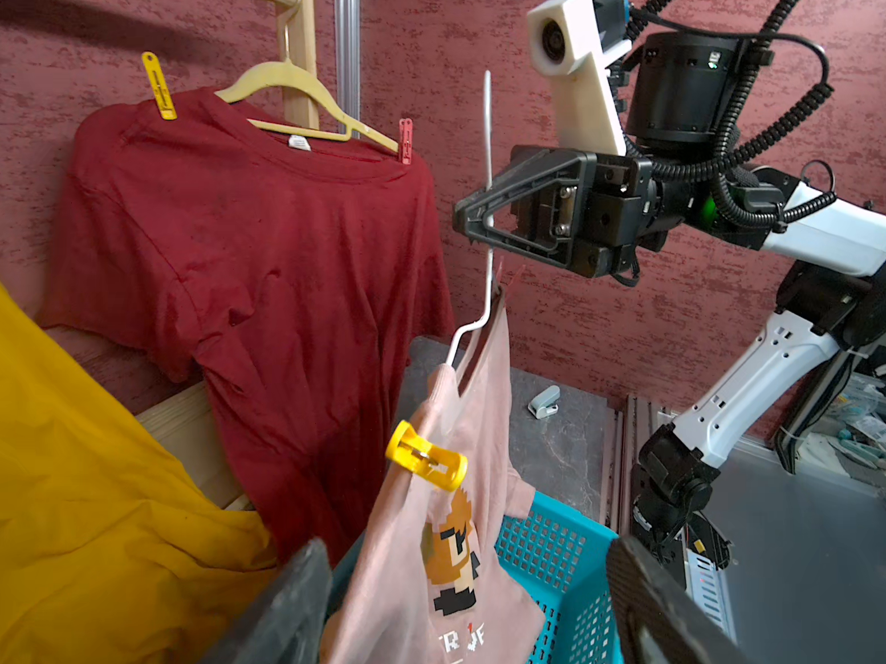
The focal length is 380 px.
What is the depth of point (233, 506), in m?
0.454
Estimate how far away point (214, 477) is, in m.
0.534
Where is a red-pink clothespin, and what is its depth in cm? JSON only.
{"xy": [406, 160], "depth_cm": 56.8}
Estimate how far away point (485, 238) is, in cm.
22.6
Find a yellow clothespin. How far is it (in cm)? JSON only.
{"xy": [410, 449], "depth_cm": 14.9}
